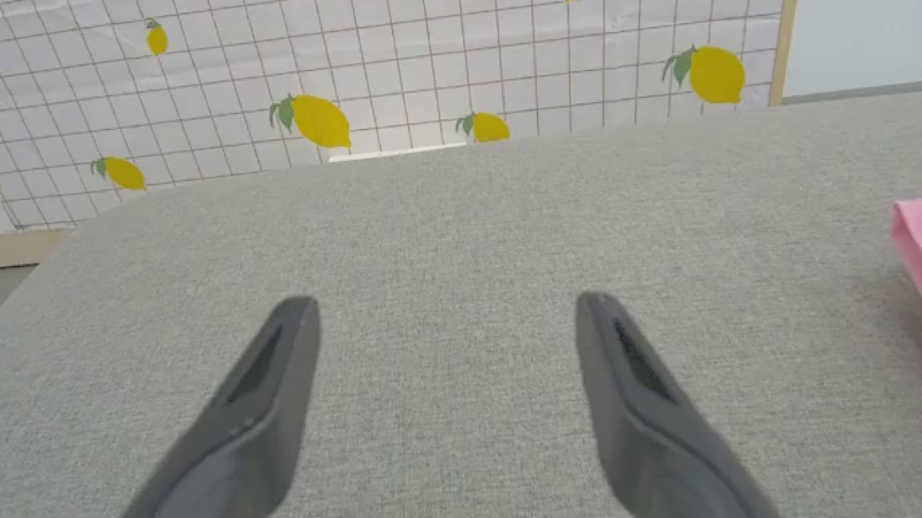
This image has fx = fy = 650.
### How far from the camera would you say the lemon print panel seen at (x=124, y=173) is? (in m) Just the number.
1.073

